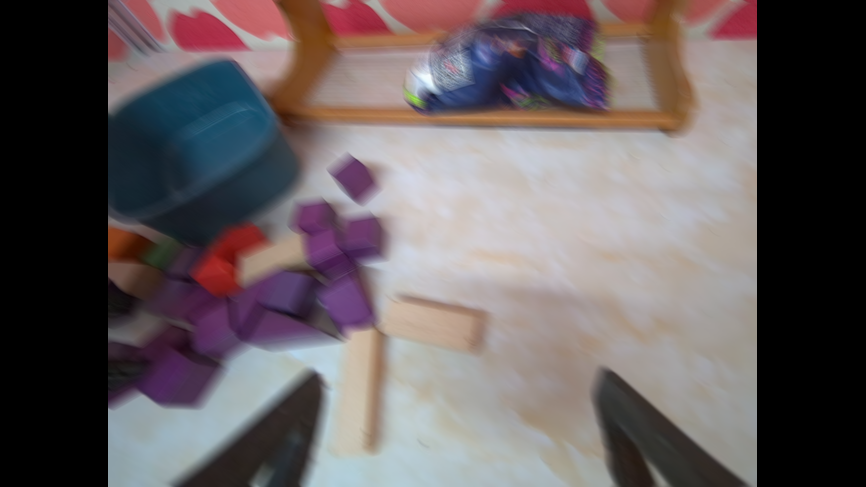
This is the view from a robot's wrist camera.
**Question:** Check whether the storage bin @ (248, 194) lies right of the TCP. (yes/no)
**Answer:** no

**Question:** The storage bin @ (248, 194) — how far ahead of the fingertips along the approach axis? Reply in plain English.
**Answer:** Along the tool axis, the storage bin @ (248, 194) sits beyond the tool tip by 208 millimetres.

